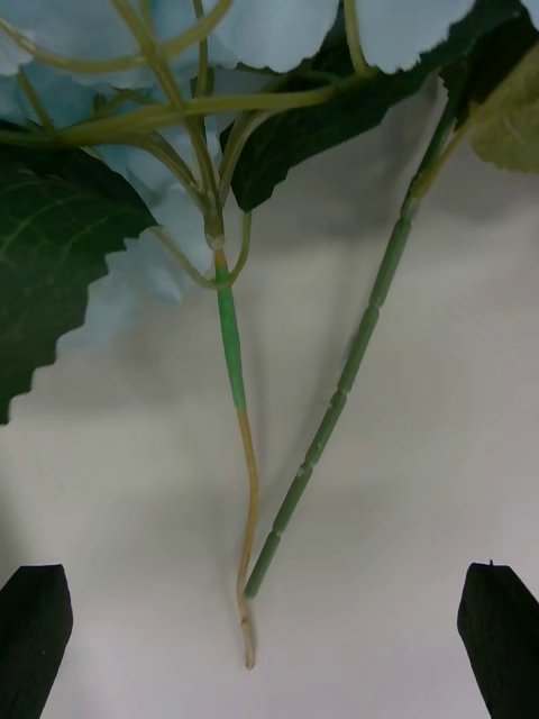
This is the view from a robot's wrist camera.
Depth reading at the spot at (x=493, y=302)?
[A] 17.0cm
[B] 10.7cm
A
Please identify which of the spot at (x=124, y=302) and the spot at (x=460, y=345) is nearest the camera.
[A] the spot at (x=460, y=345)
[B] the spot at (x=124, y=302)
B
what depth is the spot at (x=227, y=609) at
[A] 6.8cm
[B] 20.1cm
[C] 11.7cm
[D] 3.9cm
B
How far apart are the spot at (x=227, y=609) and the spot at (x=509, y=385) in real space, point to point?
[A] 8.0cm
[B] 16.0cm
B
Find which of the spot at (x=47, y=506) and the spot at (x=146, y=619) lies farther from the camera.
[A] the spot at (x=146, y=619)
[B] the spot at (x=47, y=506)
A
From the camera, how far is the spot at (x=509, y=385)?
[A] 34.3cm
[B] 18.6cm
B
